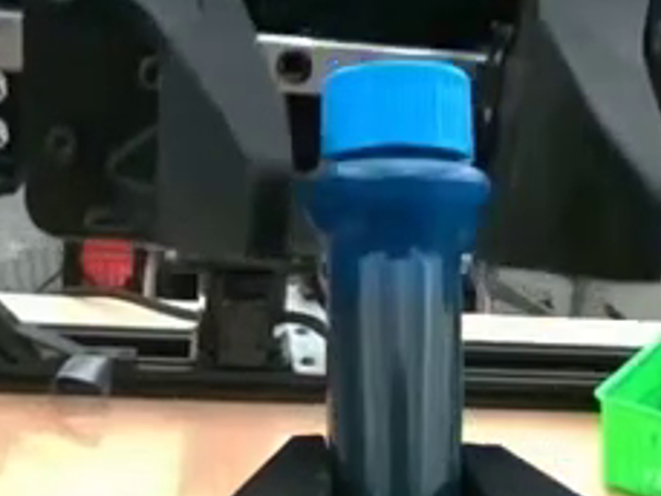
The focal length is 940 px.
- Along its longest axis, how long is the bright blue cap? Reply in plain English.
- About 1.6 centimeters.
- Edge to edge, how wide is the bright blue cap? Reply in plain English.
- Close to 1.0 centimeters.
